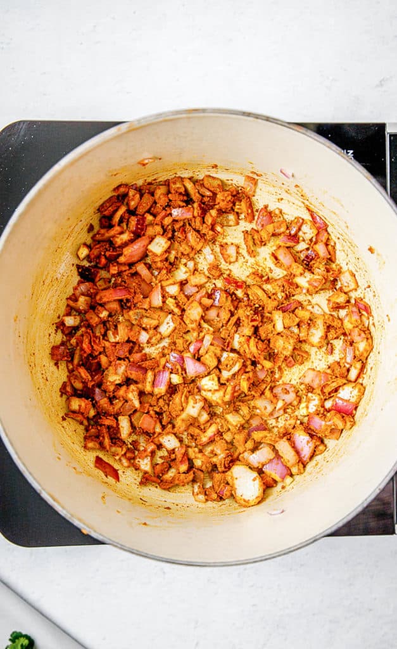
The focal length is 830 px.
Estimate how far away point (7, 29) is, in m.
0.527
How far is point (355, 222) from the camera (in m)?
0.478
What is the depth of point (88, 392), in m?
0.504
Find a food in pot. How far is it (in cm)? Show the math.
Location: (209, 339)
Edge pixels: (150, 183), (269, 487)
Apparent span = sqrt((269 - 150)**2 + (487 - 183)**2) = 326 px
Real span ~ 20.0 cm
Distance = focal length * real span / apparent span = 830 * 20.0 / 326 = 50.9 cm
